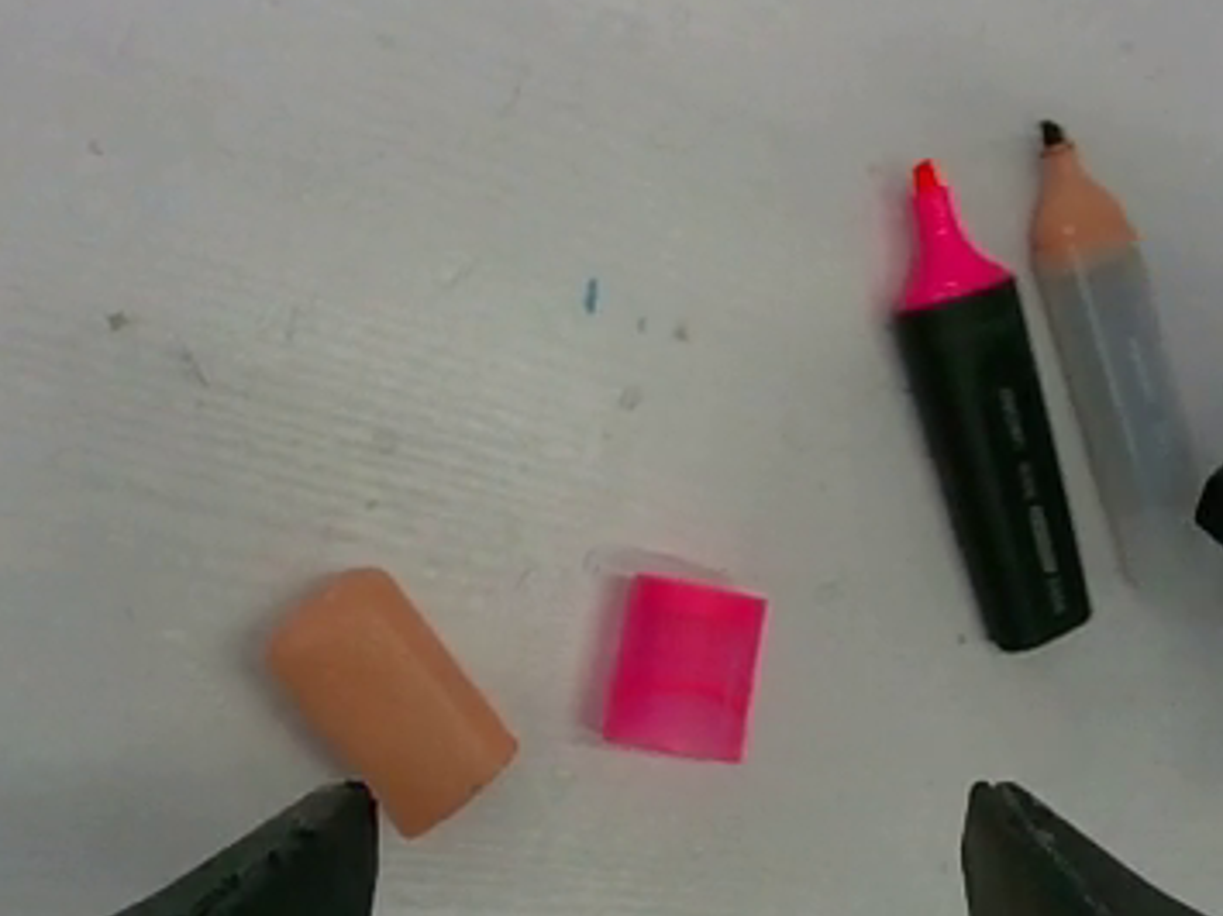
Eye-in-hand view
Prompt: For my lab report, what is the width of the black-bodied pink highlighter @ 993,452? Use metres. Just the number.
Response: 0.025

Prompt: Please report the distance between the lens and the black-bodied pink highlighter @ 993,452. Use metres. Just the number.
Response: 0.265

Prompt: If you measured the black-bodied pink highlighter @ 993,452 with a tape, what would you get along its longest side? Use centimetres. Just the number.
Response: 9.8

